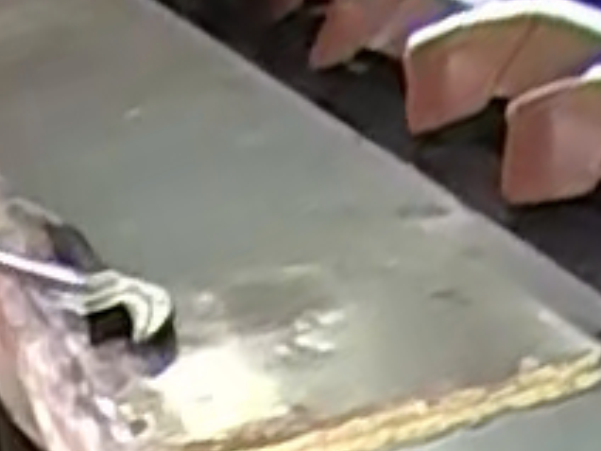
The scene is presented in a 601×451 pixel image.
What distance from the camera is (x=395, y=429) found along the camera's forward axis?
0.657 metres

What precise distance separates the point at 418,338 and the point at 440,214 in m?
0.095

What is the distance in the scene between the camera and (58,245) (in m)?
0.858

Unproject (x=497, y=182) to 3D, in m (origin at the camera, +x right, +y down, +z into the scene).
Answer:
(0.106, -0.023, 0.935)

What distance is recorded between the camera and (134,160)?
100.8 cm

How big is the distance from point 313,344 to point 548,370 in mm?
97

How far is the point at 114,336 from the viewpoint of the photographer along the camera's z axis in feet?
2.418

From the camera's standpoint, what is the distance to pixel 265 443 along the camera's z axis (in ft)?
2.146

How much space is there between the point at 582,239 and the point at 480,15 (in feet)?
0.550

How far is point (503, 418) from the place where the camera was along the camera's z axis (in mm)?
663

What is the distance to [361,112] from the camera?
110.4cm

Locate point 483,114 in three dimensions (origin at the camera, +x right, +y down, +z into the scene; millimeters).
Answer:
(101, -61, 958)

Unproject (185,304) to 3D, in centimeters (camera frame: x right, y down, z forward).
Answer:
(-5.2, 3.6, 77.0)

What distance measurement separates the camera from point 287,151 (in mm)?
981

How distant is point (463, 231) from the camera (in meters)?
0.784

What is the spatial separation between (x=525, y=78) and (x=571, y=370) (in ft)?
1.001
